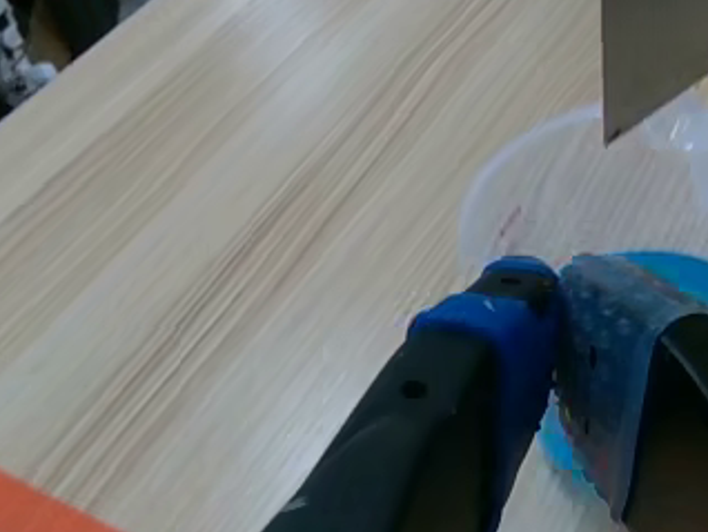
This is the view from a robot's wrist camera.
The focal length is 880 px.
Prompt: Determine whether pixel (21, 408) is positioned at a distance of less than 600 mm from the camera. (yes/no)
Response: Yes.

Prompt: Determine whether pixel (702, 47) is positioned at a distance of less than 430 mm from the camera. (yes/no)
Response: Yes.

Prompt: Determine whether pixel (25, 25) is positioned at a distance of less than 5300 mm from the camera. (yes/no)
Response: Yes.

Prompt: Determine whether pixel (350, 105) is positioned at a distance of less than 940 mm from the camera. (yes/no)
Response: Yes.

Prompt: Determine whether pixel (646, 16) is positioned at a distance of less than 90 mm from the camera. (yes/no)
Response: No.

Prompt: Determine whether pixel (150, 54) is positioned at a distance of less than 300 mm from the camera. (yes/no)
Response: No.

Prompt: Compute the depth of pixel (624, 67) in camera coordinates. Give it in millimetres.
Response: 160

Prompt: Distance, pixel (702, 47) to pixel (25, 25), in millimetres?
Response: 2247

